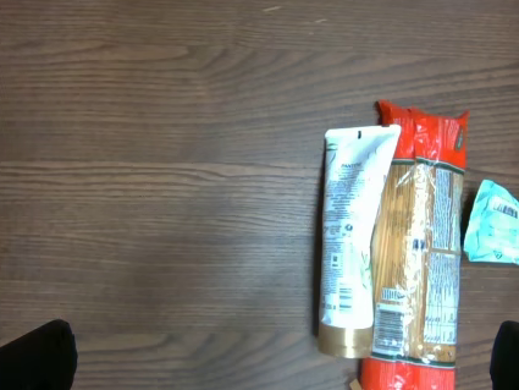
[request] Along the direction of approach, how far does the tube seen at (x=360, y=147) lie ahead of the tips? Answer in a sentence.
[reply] The gripper's remaining advance to be level with the tube seen at (x=360, y=147) is 28.7 cm.
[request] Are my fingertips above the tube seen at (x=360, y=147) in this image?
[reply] No.
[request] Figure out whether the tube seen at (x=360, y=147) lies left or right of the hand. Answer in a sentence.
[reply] Compared with the jaws, the tube seen at (x=360, y=147) is off to the right.
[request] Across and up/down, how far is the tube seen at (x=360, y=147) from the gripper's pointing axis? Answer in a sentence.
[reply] To center the tube seen at (x=360, y=147) on the tool axis, the gripper moves 7.8 cm right and 4.5 cm down.
